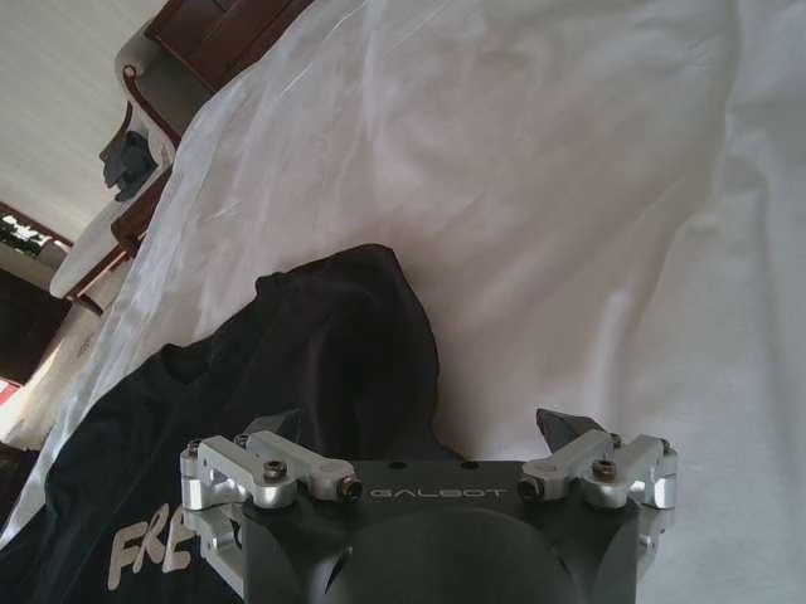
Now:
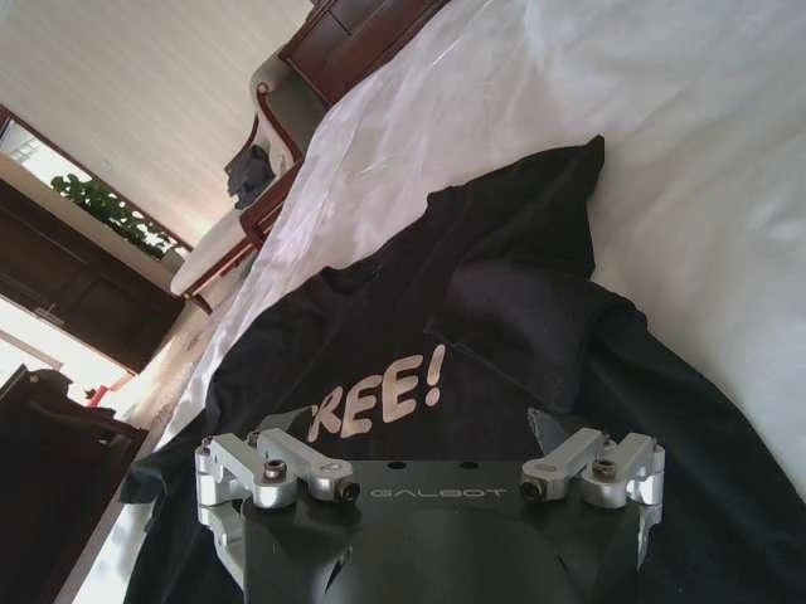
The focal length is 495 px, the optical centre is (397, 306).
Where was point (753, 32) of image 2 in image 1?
[526, 155]
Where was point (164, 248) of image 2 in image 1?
[40, 241]
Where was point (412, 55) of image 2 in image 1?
[272, 68]
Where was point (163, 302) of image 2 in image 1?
[45, 304]
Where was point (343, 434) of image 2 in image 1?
[164, 568]
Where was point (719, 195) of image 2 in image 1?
[475, 357]
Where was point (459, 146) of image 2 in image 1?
[294, 213]
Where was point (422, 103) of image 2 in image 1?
[272, 140]
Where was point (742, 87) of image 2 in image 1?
[512, 220]
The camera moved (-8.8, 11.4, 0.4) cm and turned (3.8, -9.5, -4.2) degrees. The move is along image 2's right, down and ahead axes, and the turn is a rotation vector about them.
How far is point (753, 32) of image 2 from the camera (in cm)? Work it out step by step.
Match in image 1: (526, 155)
Lens distortion: small
Corrected for the turn = (526, 155) rotated by (-3.8, 9.5, 4.2) degrees = (625, 195)
Parallax in y = 195 − 32 = 163 px
Pixels from centre = 195 − 306 = -111 px
Depth = (focal length × move down − pixels from centre × move ahead) ÷ parallax = (495 × 11.4 − (-111) × 0.4) ÷ 163 = (5643 − (-44.4)) ÷ 163 = 5687.4 ÷ 163 = 34.9 cm
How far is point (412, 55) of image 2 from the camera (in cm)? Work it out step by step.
Match in image 1: (272, 68)
Lens distortion: small
Corrected for the turn = (272, 68) rotated by (-3.8, 9.5, 4.2) degrees = (374, 107)
Parallax in y = 107 − 55 = 52 px
Pixels from centre = 107 − 306 = -199 px
Depth = (focal length × move down − pixels from centre × move ahead) ÷ parallax = (495 × 11.4 − (-199) × 0.4) ÷ 52 = (5643 − (-79.6)) ÷ 52 = 5722.6 ÷ 52 = 110.1 cm
